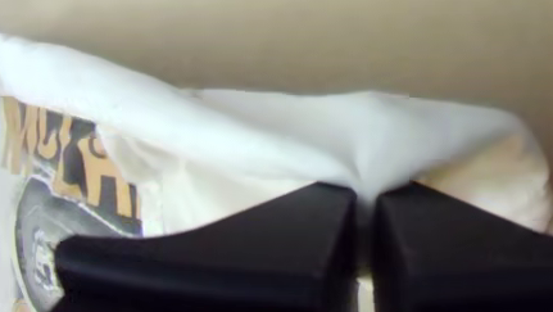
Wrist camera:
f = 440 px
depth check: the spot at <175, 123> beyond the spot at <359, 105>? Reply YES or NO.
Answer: YES
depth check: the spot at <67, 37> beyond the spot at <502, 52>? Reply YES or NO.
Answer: YES
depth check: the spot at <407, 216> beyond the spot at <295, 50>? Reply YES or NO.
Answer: NO
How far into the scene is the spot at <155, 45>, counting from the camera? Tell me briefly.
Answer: Around 29.5 centimetres.
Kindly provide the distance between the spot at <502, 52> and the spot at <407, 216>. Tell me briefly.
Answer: 15.3 centimetres
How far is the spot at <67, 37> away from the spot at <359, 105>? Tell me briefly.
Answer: It comes to 34.1 centimetres.
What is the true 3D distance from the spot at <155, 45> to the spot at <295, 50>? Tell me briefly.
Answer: Approximately 11.3 centimetres.
